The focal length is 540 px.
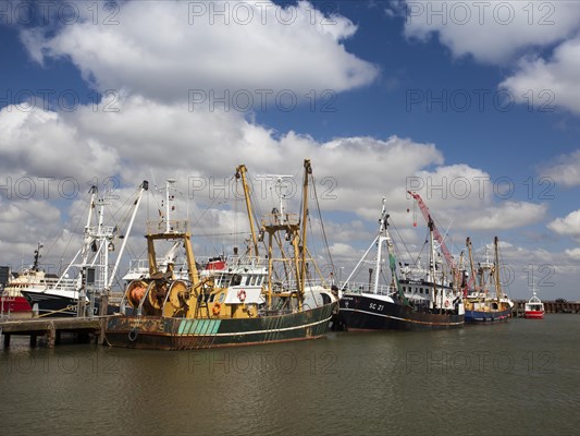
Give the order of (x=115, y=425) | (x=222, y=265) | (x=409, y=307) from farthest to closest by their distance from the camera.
(x=409, y=307)
(x=222, y=265)
(x=115, y=425)

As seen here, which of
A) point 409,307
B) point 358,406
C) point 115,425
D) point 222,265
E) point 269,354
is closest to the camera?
point 115,425

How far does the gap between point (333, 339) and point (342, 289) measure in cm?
1095

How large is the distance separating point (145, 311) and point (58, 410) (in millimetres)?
16135

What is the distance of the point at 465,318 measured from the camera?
7640 cm

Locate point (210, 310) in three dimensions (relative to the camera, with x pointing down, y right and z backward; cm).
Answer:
(632, -545, -3711)

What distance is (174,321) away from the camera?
110ft

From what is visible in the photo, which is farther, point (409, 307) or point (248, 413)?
point (409, 307)

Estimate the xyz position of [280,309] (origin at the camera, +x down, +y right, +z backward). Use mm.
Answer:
(7890, -847, -46819)

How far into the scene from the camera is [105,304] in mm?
39120

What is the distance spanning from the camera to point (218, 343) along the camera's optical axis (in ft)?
117

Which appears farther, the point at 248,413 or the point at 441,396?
the point at 441,396

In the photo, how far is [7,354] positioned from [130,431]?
1827 centimetres

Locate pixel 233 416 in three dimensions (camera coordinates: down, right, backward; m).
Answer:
(7.18, -2.04, -19.55)

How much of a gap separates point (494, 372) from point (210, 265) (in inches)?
1003

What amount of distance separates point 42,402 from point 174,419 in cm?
571

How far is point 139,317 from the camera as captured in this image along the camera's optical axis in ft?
112

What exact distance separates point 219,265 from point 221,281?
3469 millimetres

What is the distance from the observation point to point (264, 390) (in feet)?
78.3

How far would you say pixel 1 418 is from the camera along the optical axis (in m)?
18.6

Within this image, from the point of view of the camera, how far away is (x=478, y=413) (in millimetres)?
21118

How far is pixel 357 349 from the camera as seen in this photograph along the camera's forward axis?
39609 mm

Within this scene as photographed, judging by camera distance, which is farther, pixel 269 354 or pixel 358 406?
pixel 269 354
